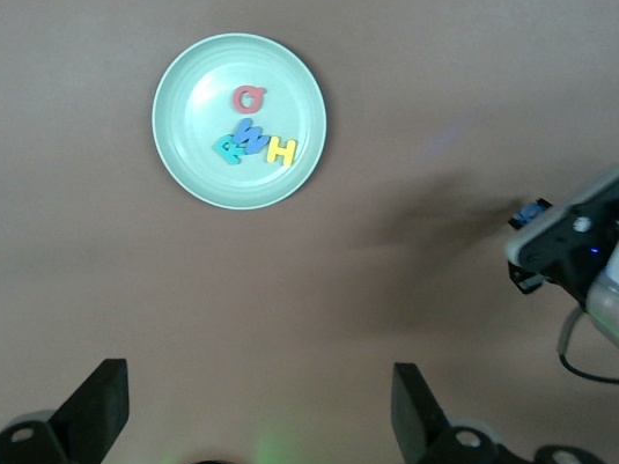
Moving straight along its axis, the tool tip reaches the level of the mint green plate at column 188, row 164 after 0.388 metres.
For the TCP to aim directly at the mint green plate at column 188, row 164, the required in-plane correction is 0.113 metres left and 0.090 metres up.
